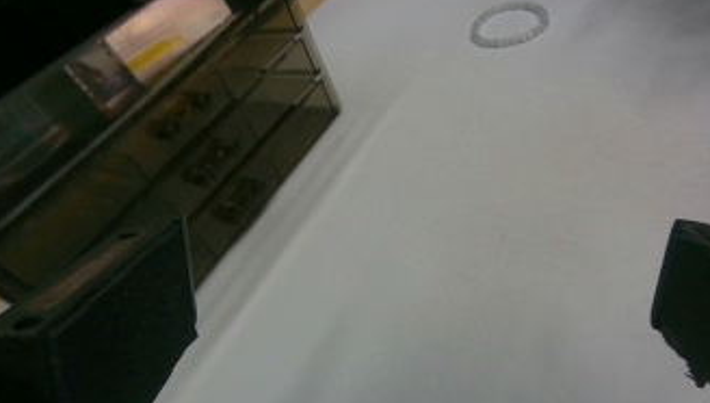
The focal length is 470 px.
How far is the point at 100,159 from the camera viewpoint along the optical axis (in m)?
0.231

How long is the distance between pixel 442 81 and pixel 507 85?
0.169 ft

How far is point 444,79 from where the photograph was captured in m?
0.361

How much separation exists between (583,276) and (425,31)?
282 mm

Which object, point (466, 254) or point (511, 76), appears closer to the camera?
point (466, 254)

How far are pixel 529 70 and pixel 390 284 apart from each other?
197mm

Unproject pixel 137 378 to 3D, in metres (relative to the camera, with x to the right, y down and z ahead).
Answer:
(-0.034, 0.028, 0.074)

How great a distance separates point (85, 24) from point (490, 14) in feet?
5.420

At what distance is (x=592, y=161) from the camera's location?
259mm

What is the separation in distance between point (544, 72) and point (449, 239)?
15.8 centimetres

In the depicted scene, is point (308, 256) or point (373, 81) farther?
point (373, 81)

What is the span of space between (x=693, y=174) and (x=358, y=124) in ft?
0.708

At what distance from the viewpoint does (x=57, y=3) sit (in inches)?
61.33

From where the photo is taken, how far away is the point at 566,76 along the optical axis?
1.043 ft

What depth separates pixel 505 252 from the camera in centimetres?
23.7

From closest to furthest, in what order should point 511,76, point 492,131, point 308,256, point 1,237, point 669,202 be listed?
point 1,237 → point 669,202 → point 308,256 → point 492,131 → point 511,76

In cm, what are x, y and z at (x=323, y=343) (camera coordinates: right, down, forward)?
(-1.5, 7.1, 23.5)

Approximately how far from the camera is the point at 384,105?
1.186 ft

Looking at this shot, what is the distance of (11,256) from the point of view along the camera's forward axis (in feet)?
0.681

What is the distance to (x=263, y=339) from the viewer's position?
0.815 ft

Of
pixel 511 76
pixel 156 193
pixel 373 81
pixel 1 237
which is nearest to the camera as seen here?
pixel 1 237

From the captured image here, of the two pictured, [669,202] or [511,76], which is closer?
[669,202]

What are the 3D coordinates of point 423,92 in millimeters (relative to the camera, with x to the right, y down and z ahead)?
(52, -83, 358)
